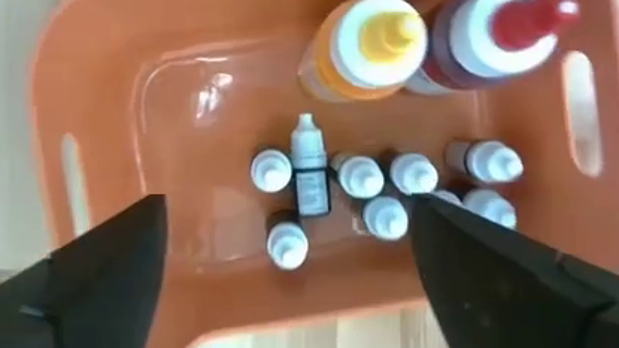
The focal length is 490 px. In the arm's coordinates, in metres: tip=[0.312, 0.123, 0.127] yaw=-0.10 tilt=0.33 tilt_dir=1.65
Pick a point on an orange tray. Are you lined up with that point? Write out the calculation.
Orange tray: pixel (100, 66)
Going straight down, the gripper lands at: (294, 173)
Gap right in the image ≈ -0.082 m
Gap up in the image ≈ 0.046 m
Image right, in the arm's axes = (cos(yaw), sin(yaw)) = (cos(-0.10), sin(-0.10)) = (0.995, -0.100)
Image up, in the arm's axes = (-sin(yaw), cos(yaw)) = (0.100, 0.995)
Move = gap right × image right + gap up × image up = -0.082 × (0.995, -0.100) + 0.046 × (0.100, 0.995) = (-0.077, 0.054) m
New position = tip + move = (0.312, 0.123) + (-0.077, 0.054) = (0.235, 0.177) m
Length of the move = √((-0.077)² + 0.054²) = 0.094 m
Lined up (within 0.02 m)? 0.094 ≥ 0.02, so no
